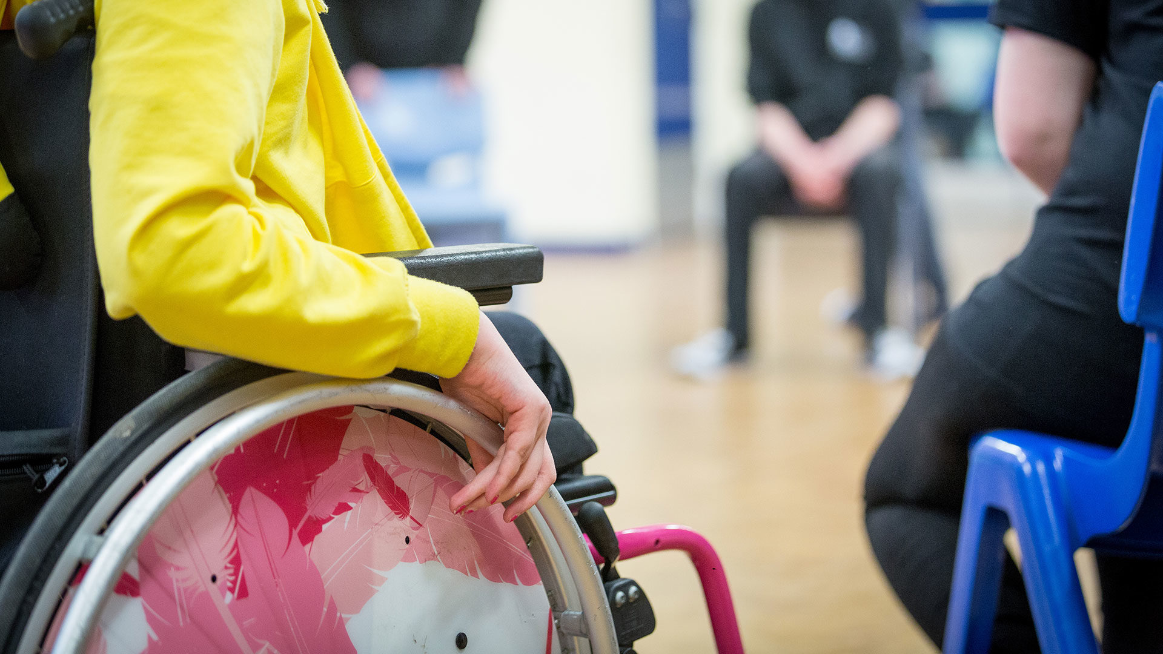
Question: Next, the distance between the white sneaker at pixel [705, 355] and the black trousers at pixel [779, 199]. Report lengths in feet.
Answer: 1.6

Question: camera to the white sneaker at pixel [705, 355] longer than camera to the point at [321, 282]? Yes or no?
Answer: yes

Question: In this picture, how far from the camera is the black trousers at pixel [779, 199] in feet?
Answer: 14.0

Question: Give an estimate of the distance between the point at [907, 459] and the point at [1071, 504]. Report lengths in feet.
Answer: 0.9

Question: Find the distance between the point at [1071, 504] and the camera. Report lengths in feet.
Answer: 6.3

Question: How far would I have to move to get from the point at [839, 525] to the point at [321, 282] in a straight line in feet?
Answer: 5.0

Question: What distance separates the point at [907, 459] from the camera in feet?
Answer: 7.0

